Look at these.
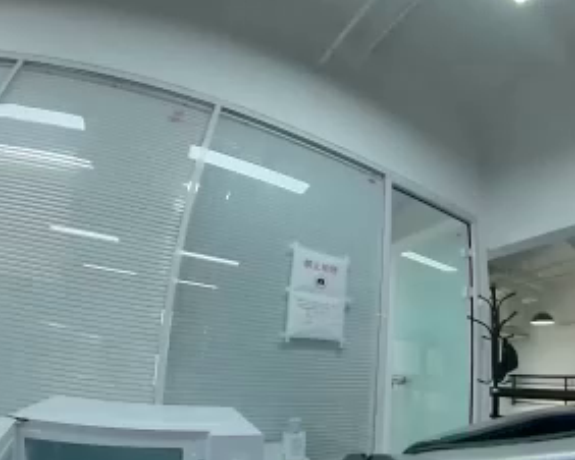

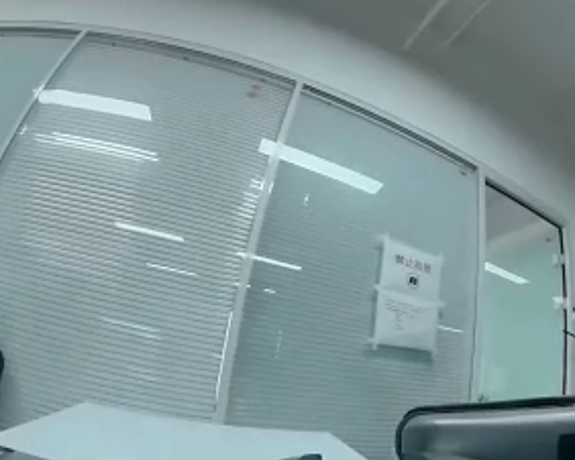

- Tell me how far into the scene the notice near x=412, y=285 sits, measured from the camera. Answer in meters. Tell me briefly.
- Depth: 1.18 meters.
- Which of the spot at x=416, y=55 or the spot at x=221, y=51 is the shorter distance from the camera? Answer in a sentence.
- The spot at x=221, y=51 is in front.
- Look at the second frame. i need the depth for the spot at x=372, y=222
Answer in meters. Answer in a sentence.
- I'd say 1.26 meters.
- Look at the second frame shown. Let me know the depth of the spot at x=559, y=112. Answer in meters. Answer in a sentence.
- The camera is 1.97 meters from the spot at x=559, y=112.
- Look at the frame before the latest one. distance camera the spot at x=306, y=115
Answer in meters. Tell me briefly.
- Roughly 1.81 meters.
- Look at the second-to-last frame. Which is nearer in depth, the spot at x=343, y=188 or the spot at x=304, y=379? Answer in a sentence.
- That would be the spot at x=304, y=379.
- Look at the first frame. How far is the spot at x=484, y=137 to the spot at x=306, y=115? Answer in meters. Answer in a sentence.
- My estimate is 1.73 meters.
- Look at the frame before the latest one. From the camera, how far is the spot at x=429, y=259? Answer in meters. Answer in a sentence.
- The camera is 1.87 meters from the spot at x=429, y=259.
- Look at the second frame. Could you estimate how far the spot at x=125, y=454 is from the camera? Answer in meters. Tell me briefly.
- About 0.25 meters from the camera.
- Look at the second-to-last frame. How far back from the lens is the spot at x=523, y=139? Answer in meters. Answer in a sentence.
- It's 2.07 meters away.
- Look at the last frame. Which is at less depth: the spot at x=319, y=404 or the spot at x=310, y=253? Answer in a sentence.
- The spot at x=319, y=404 is closest.
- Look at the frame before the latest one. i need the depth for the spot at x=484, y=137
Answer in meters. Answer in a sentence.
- It's 2.43 meters away.
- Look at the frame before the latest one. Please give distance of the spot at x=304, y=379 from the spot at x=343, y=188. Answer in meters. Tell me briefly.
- 1.05 meters
